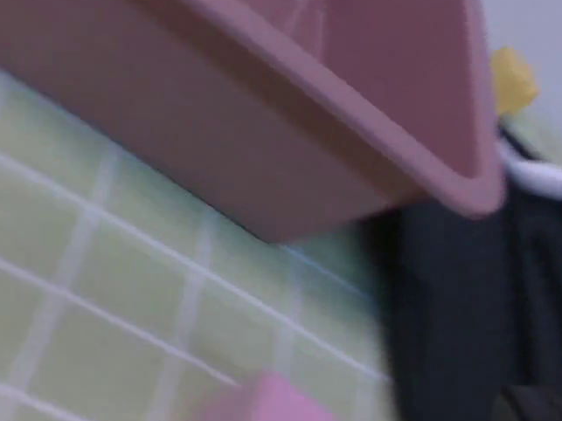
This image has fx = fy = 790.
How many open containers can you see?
There is one open container.

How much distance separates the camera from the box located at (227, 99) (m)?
0.264 meters

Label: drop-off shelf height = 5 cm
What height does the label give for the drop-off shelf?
The label gives a height of 5 cm.

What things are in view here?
I can see a pinkish open bin, a pink object at the bottom edge, a yellow object, something black with a white part, and a green surface with a grid of white lines.

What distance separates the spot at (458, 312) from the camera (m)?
0.427 meters

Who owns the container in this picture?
Can't tell from the photo.

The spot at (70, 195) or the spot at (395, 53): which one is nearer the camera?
the spot at (70, 195)

